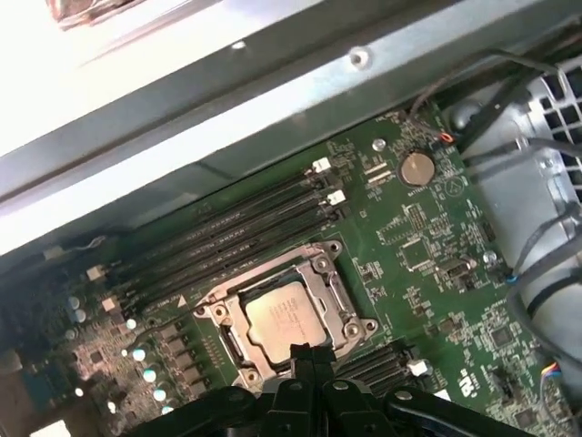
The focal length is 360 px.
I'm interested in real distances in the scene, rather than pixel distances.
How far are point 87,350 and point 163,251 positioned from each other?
83 mm

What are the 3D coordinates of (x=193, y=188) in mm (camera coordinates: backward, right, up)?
(-193, -52, 18)

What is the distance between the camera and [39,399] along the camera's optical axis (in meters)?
0.223

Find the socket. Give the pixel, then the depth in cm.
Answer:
(342, 294), 22.6 cm

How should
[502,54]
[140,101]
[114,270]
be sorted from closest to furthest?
[140,101]
[502,54]
[114,270]

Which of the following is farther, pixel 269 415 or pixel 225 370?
pixel 225 370

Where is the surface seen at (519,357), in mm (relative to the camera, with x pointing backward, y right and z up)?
(-236, 152, -89)

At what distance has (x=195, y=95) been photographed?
76mm

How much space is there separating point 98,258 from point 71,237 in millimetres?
49

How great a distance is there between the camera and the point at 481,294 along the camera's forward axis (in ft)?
0.765

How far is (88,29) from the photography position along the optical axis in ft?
0.785

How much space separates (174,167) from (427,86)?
17.7 cm

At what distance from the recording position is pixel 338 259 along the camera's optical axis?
0.231 m

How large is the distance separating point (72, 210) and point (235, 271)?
0.156 m

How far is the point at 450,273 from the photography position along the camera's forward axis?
0.719ft

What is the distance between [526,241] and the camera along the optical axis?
244 millimetres

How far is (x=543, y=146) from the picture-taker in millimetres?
235

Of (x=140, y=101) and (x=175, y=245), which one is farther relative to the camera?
(x=175, y=245)
